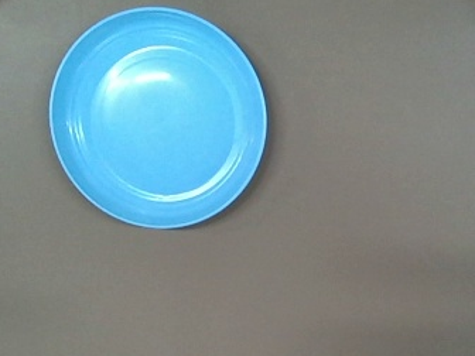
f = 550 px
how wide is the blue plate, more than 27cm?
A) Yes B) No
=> B) No
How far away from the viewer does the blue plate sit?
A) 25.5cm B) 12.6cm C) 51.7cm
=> C) 51.7cm
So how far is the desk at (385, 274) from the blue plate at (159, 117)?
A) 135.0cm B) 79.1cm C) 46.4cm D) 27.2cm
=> D) 27.2cm
